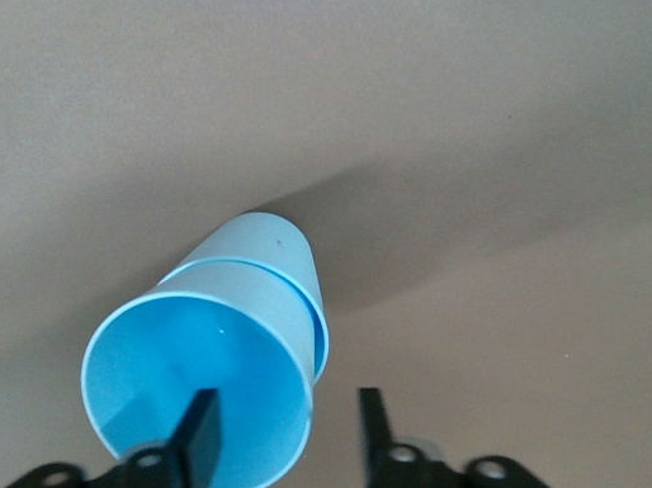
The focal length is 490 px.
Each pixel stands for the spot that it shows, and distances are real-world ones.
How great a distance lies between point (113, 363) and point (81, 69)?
0.144 metres

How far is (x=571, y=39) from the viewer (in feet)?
0.705

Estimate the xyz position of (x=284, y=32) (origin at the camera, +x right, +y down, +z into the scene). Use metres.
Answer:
(-0.018, -0.095, 0.216)

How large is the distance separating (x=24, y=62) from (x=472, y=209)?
0.226 meters

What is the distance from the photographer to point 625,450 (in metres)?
0.300

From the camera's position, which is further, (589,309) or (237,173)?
(589,309)

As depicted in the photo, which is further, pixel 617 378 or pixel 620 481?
pixel 620 481

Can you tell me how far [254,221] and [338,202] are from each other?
4.4cm

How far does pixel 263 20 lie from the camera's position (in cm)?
21.4

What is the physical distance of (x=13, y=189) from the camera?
24.9 cm

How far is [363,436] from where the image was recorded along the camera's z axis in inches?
5.18

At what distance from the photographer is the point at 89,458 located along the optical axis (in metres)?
0.314

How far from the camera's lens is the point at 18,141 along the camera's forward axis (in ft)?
0.784

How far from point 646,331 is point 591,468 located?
9.9cm

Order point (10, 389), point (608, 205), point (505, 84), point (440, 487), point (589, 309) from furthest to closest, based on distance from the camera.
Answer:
point (10, 389)
point (589, 309)
point (608, 205)
point (505, 84)
point (440, 487)

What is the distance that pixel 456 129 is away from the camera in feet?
0.758

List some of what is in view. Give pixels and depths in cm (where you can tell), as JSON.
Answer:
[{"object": "inner cup", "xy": [185, 396]}, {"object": "outer cup", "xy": [274, 249], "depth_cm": 19.9}]

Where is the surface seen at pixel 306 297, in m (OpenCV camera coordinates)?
(-0.007, 0.019, 0.182)
